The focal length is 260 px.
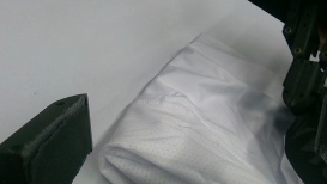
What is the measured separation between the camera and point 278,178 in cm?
19.6

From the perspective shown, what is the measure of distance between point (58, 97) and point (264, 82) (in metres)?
0.210

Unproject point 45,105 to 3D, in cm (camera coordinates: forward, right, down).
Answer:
(17.0, -7.5, 0.9)

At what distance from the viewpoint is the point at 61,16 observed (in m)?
0.235

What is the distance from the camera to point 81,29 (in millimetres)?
233

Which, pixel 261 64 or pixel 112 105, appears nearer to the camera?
pixel 112 105

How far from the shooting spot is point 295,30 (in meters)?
0.206

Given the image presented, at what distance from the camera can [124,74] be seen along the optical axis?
0.214 metres

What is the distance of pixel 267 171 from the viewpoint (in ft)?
0.648

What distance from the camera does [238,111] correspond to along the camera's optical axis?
234mm

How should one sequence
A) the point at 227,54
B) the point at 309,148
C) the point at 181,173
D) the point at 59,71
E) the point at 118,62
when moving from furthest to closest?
the point at 227,54
the point at 118,62
the point at 59,71
the point at 309,148
the point at 181,173

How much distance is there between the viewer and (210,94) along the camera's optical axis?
0.234 m

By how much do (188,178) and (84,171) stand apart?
6.0 centimetres

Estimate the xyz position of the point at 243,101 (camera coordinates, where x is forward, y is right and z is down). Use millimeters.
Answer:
(247, 78, 9)

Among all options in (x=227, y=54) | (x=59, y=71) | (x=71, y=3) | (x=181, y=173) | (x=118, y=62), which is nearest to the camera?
(x=181, y=173)

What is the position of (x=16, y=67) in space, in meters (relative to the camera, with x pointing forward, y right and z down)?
(0.182, -0.100, -0.017)

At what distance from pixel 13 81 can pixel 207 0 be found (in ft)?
0.954

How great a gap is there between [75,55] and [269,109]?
0.187m

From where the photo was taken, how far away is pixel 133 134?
0.473ft

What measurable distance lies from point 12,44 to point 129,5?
5.30 inches

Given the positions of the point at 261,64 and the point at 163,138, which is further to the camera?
the point at 261,64

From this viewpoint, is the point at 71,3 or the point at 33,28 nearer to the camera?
the point at 33,28

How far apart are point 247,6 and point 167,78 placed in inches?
10.73
